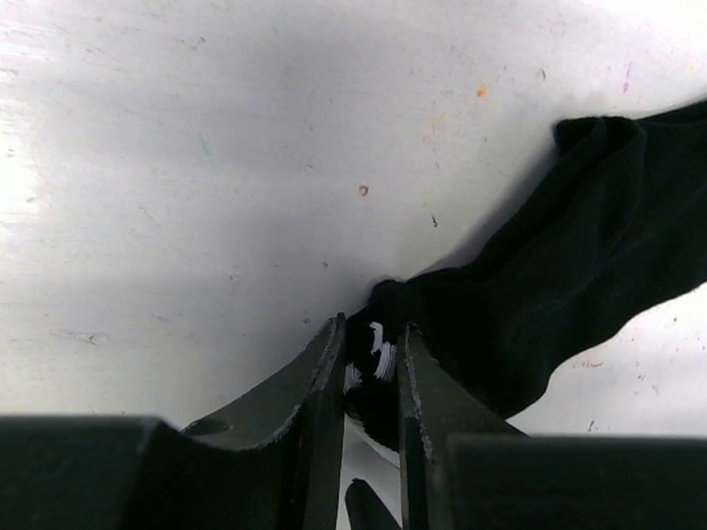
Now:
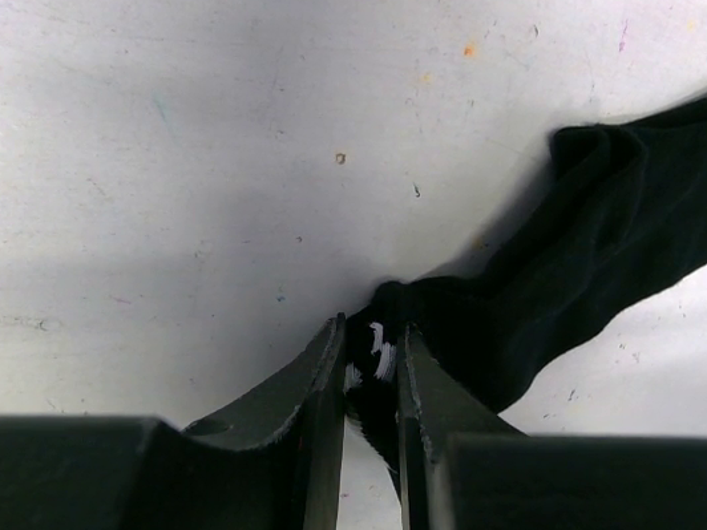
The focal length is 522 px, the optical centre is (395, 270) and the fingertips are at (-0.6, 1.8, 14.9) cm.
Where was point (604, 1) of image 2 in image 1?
[607, 47]
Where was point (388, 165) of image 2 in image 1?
[408, 197]
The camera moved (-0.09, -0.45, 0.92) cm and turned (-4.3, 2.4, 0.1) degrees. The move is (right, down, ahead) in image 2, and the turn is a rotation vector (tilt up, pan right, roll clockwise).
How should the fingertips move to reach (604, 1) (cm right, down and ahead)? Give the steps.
Match in image 1: (607, 47)
Lens distortion: small
With the camera's turn undone = (607, 47) rotated by (4.3, -2.4, -0.1) degrees = (589, 3)
Shift in x = 589 - 604 = -15 px
Pixels from centre = 589 - 395 = 194 px
Depth = (focal length * move right - pixels from centre * move ahead) / shift = (522 * (-0.09) - 194 * 0.92) / (-15) = (-46.98 - 178.48) / (-15) = -225.46 / (-15) = 15.0 cm
Right of the camera = (x - centre x) * depth / focal length = (604 - 395) * 15.0 / 522 = 6.0 cm
Down from the camera = (y - centre y) * depth / focal length = (1 - 270) * 15.0 / 522 = -7.7 cm
From the fingertips = (right, down, depth) - fingertips = (6.0, -7.7, 15.0) - (-0.6, 1.8, 14.9) = (6.6, -9.5, 0.1) cm
Would closing now pinch that exact spot? no
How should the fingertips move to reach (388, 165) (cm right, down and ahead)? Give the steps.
Match in image 1: (408, 197)
Lens distortion: small
With the camera's turn undone = (408, 197) rotated by (4.3, -2.4, -0.1) degrees = (386, 157)
Shift in y = 157 - 165 = -8 px, too small to triangulate
Depth by eye: about 13.6 cm
Right of the camera = (x - centre x) * depth / focal length = (388 - 395) * 13.6 / 522 = -0.2 cm
Down from the camera = (y - centre y) * depth / focal length = (165 - 270) * 13.6 / 522 = -2.7 cm
From the fingertips = (right, down, depth) - fingertips = (-0.2, -2.7, 13.6) - (-0.6, 1.8, 14.9) = (0.4, -4.5, -1.3) cm
Would closing now pinch that exact spot? no
